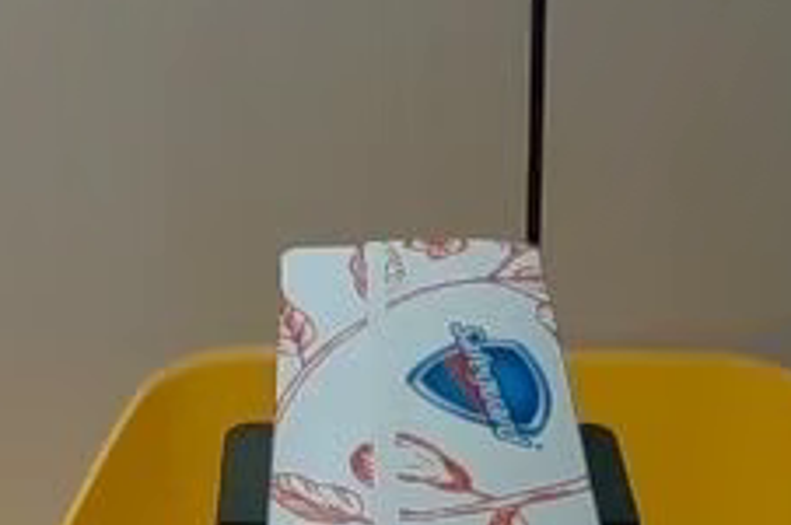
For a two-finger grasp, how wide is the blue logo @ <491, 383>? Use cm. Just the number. 1.4
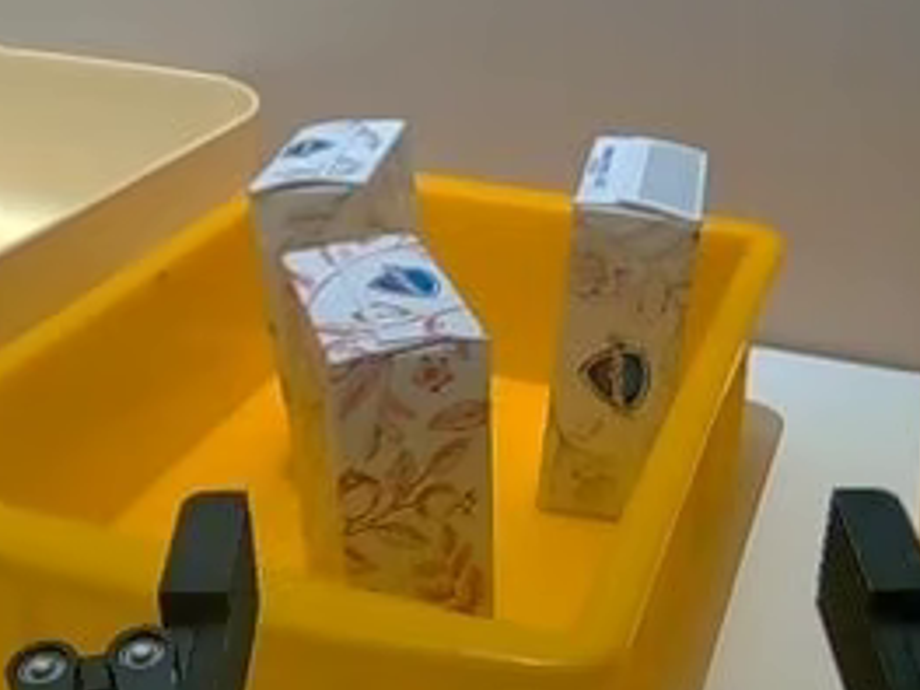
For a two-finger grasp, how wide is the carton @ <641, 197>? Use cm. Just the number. 3.3
